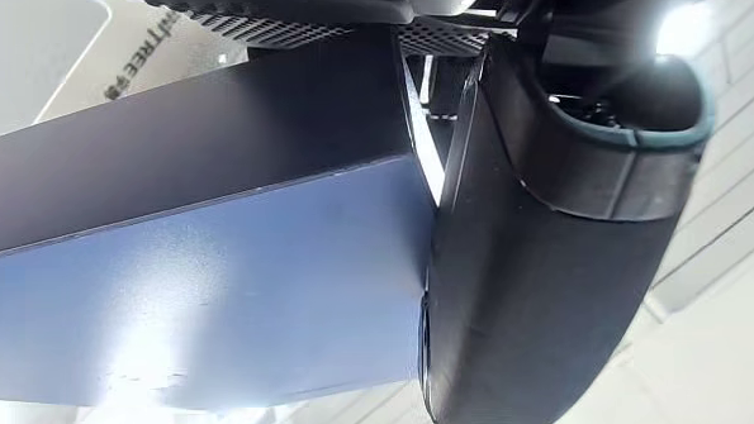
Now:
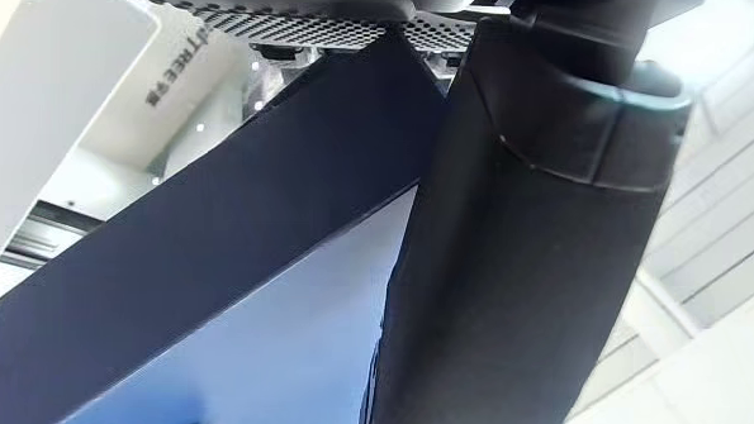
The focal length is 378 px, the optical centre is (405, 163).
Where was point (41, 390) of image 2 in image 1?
out of view
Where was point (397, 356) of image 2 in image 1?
on the gripper
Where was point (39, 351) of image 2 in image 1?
out of view
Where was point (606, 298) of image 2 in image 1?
on the gripper
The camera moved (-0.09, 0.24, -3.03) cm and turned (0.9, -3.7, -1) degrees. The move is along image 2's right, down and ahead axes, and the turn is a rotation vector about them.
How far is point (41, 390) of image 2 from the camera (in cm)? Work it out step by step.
Match in image 1: out of view, so can't triangulate
Depth by eye ≈ 9.6 cm
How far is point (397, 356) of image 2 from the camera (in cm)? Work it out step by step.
Match in image 1: it moves with the camera, so can't triangulate
Depth by eye ≈ 6.0 cm
